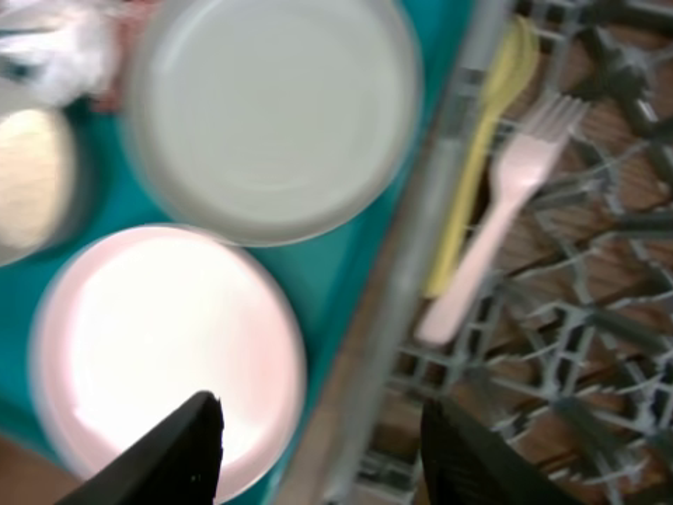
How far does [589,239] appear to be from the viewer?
26.3 cm

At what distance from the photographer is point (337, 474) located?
0.648 feet

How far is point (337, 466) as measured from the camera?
198 millimetres

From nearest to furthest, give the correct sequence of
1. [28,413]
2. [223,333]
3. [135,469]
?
[135,469], [223,333], [28,413]

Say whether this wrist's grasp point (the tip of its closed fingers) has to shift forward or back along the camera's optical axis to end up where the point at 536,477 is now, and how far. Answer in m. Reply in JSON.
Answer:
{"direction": "back", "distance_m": 0.034}

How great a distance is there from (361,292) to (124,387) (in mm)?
182

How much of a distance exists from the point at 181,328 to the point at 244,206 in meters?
0.095

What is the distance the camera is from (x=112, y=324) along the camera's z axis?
0.312m

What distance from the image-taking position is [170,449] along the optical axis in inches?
2.61

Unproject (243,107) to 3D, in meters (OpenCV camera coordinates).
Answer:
(-0.062, -0.096, 0.298)

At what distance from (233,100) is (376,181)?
110 millimetres

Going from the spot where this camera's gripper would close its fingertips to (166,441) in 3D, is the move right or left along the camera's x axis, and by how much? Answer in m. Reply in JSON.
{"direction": "left", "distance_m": 0.022}

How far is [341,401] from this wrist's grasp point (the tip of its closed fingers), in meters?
0.211

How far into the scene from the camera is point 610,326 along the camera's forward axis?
257 mm

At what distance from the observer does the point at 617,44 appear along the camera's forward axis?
26.0 centimetres

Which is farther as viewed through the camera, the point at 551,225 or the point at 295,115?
the point at 295,115

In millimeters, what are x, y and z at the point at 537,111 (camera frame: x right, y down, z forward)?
(99, -69, 226)

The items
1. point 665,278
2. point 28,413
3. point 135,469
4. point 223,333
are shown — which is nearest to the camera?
point 135,469

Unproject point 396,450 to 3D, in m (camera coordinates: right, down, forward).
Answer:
(0.037, 0.125, 0.289)

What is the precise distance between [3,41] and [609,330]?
0.402 meters

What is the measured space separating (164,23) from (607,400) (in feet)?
1.174

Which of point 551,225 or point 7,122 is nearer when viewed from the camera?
point 551,225

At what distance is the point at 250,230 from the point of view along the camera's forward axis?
0.960 feet

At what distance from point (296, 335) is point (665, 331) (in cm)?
21.1

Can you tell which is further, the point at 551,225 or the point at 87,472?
the point at 87,472

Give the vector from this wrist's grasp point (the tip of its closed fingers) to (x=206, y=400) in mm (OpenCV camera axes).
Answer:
(-21, -6, -9)

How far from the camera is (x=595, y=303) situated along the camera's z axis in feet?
0.857
